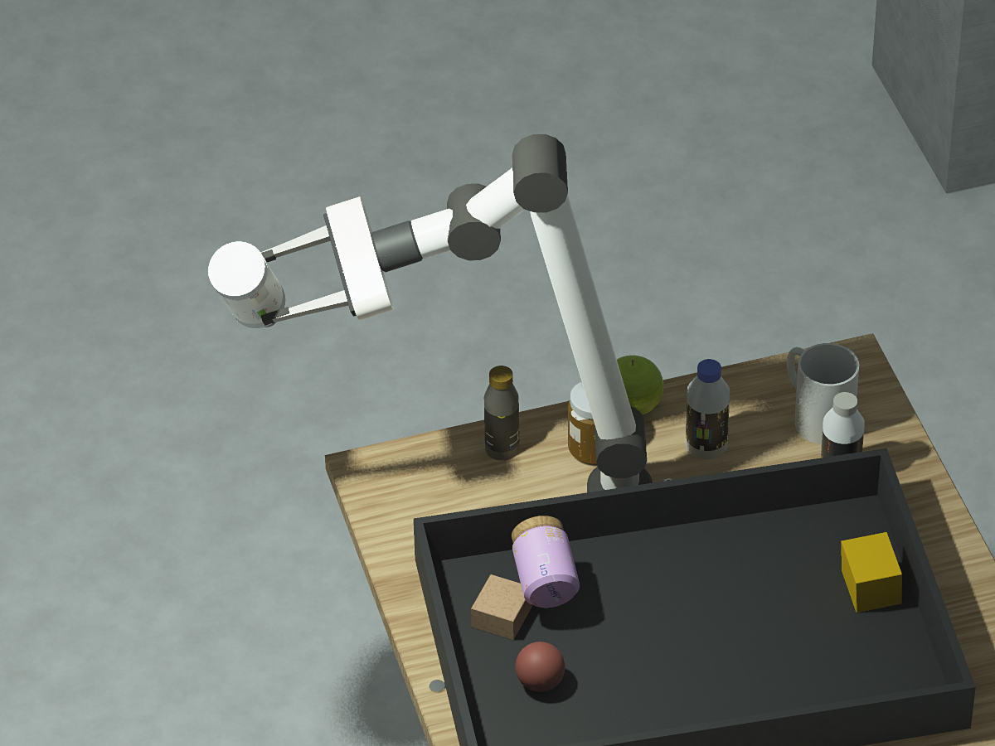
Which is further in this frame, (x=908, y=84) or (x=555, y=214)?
(x=908, y=84)

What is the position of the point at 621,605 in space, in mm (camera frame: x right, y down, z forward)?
(152, 285, 4635)

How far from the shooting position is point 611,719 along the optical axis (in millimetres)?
4506

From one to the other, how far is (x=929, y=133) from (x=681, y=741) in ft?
6.79

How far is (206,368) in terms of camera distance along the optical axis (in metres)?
5.96

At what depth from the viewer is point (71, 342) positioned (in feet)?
19.70

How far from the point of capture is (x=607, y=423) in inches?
182.45

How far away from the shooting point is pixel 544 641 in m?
4.59

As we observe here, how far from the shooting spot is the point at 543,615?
4625mm

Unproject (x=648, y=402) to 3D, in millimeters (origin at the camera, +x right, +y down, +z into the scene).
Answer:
(193, 38, 4831)

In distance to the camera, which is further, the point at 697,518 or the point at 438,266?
the point at 438,266

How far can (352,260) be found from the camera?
4.47 metres

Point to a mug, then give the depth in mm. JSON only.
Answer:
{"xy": [820, 384], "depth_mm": 4759}

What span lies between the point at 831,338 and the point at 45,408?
1.24 metres

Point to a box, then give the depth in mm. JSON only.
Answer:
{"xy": [500, 607], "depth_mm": 4588}

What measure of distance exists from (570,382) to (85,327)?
30.81 inches

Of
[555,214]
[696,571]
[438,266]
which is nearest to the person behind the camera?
[555,214]

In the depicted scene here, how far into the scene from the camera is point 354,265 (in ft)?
14.66

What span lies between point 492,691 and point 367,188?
1862 millimetres
